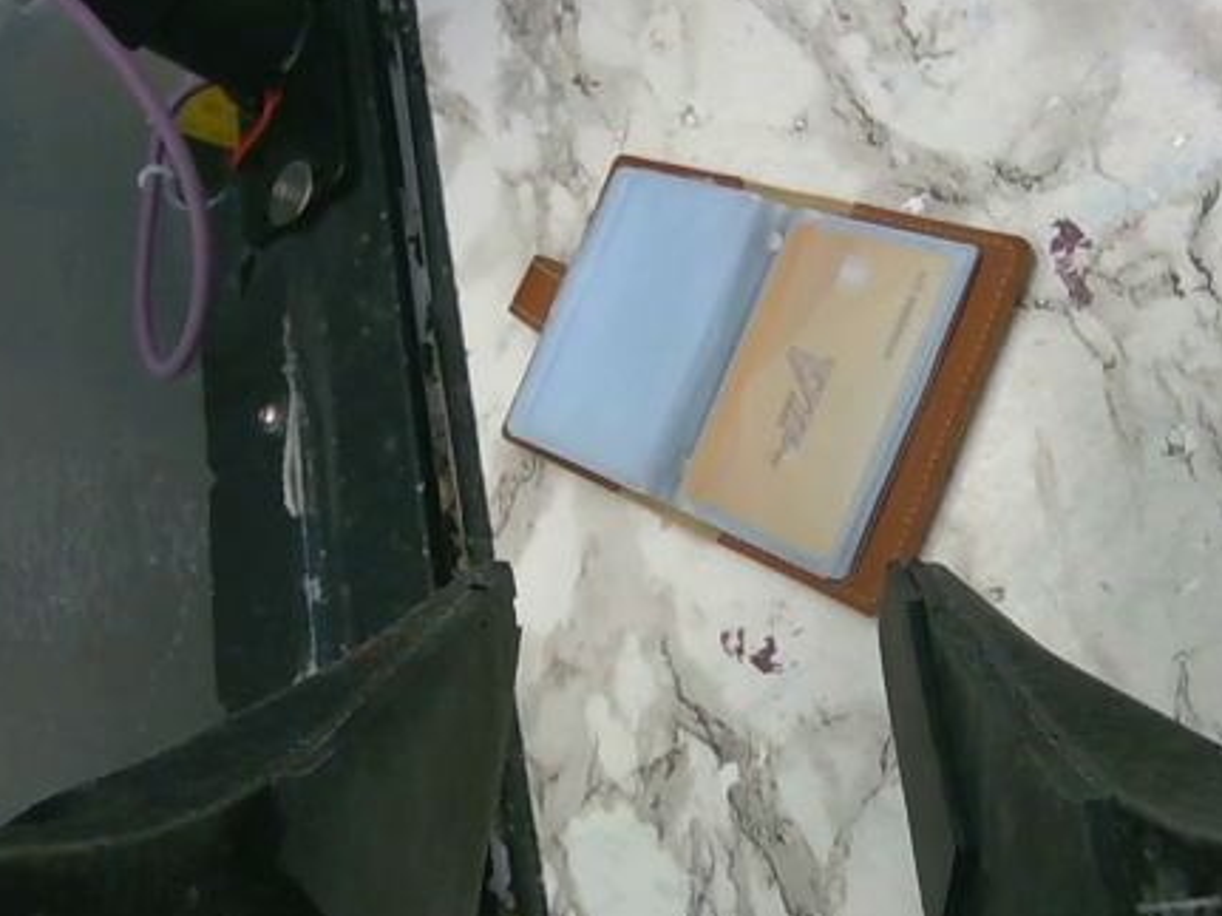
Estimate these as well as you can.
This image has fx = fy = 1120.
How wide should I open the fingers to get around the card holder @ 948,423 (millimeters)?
~102 mm

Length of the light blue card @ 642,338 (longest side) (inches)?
~3.7 in

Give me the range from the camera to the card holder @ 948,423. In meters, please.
~0.283 m

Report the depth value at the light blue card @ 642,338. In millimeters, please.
~339 mm

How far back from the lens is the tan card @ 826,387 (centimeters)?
~30.2 cm

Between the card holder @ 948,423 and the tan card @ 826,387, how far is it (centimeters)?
~3.7 cm

